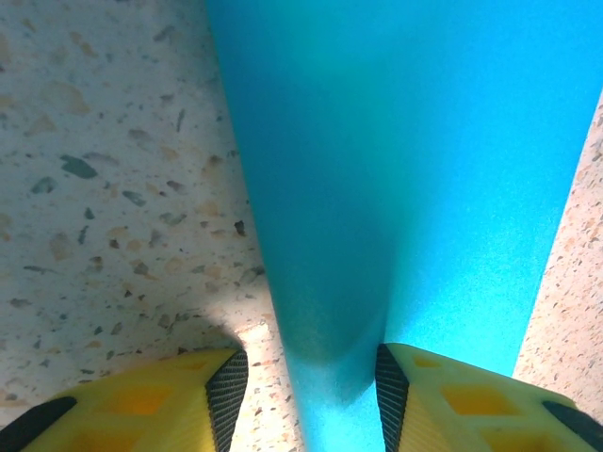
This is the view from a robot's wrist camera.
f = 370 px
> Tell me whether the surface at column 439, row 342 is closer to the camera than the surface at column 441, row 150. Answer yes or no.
no
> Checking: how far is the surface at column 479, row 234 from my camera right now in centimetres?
~10 centimetres
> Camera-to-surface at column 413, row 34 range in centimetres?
~7 centimetres
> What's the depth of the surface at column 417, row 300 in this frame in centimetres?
~10 centimetres
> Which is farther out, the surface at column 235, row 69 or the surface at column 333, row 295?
the surface at column 333, row 295
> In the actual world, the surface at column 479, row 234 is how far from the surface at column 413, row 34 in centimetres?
~6 centimetres
